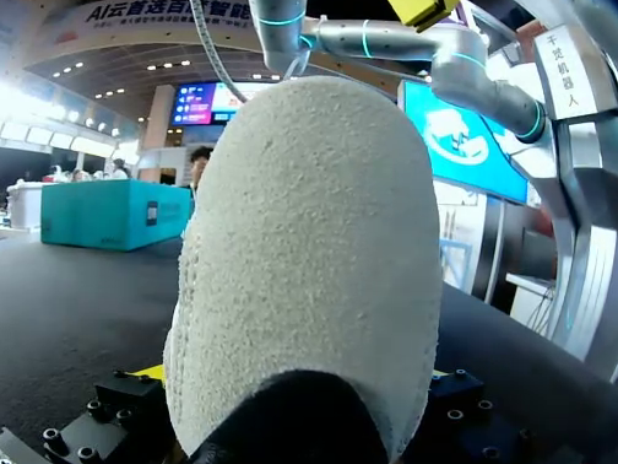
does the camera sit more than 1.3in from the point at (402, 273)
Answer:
yes
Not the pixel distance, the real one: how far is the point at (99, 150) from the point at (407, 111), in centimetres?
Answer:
668.8cm
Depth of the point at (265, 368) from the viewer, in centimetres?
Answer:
4.6cm
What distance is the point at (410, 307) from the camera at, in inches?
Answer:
2.0in
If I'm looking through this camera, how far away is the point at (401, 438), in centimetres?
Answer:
4.8cm
